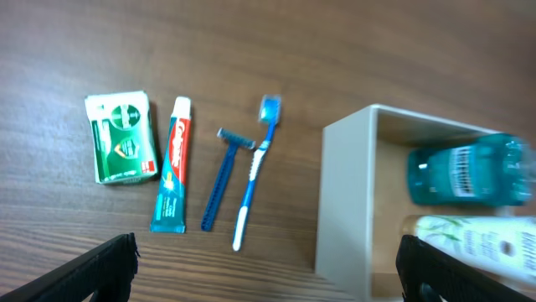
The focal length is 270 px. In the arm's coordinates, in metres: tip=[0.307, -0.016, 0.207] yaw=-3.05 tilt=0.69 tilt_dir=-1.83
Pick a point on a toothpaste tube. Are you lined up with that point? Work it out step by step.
Toothpaste tube: pixel (168, 216)
Spot straight below the gripper: (213, 216)
Offset right in the picture ~ -0.047 m
Offset up in the picture ~ 0.000 m
Picture right, in the arm's axes = (cos(yaw), sin(yaw)) = (cos(-3.05), sin(-3.05)) = (-0.996, -0.091)
Picture up, in the arm's axes = (-sin(yaw), cos(yaw)) = (0.091, -0.996)
Move = offset right * picture right + offset up * picture up = -0.047 * (-0.996, -0.091) + 0.000 * (0.091, -0.996) = (0.047, 0.004) m
Target = tip + move = (0.307, -0.016) + (0.047, 0.004) = (0.354, -0.012) m
Length of the move = sqrt(0.047**2 + 0.004**2) = 0.047 m
Lined up (within 0.02 m)? 0.047 >= 0.02, so no
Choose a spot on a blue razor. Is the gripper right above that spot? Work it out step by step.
Blue razor: pixel (237, 141)
Spot straight below the gripper: (213, 216)
Offset right in the picture ~ 0.022 m
Offset up in the picture ~ 0.084 m
Picture right, in the arm's axes = (cos(yaw), sin(yaw)) = (cos(-3.05), sin(-3.05)) = (-0.996, -0.091)
Picture up, in the arm's axes = (-sin(yaw), cos(yaw)) = (0.091, -0.996)
Move = offset right * picture right + offset up * picture up = 0.022 * (-0.996, -0.091) + 0.084 * (0.091, -0.996) = (-0.014, -0.086) m
Target = tip + move = (0.307, -0.016) + (-0.014, -0.086) = (0.293, -0.102) m
Length of the move = sqrt((-0.014)**2 + (-0.086)**2) = 0.087 m
Lined up (within 0.02 m)? 0.087 >= 0.02, so no
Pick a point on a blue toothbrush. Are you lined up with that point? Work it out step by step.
Blue toothbrush: pixel (270, 105)
Spot straight below the gripper: (213, 216)
Offset right in the picture ~ 0.063 m
Offset up in the picture ~ 0.134 m
Picture right, in the arm's axes = (cos(yaw), sin(yaw)) = (cos(-3.05), sin(-3.05)) = (-0.996, -0.091)
Picture up, in the arm's axes = (-sin(yaw), cos(yaw)) = (0.091, -0.996)
Move = offset right * picture right + offset up * picture up = 0.063 * (-0.996, -0.091) + 0.134 * (0.091, -0.996) = (-0.051, -0.139) m
Target = tip + move = (0.307, -0.016) + (-0.051, -0.139) = (0.256, -0.155) m
Length of the move = sqrt((-0.051)**2 + (-0.139)**2) = 0.148 m
Lined up (within 0.02 m)? 0.148 >= 0.02, so no
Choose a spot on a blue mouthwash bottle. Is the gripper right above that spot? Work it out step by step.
Blue mouthwash bottle: pixel (475, 173)
Spot straight below the gripper: (213, 216)
Offset right in the picture ~ 0.271 m
Offset up in the picture ~ 0.049 m
Picture right, in the arm's axes = (cos(yaw), sin(yaw)) = (cos(-3.05), sin(-3.05)) = (-0.996, -0.091)
Picture up, in the arm's axes = (-sin(yaw), cos(yaw)) = (0.091, -0.996)
Move = offset right * picture right + offset up * picture up = 0.271 * (-0.996, -0.091) + 0.049 * (0.091, -0.996) = (-0.265, -0.073) m
Target = tip + move = (0.307, -0.016) + (-0.265, -0.073) = (0.042, -0.089) m
Length of the move = sqrt((-0.265)**2 + (-0.073)**2) = 0.275 m
Lined up (within 0.02 m)? 0.275 >= 0.02, so no
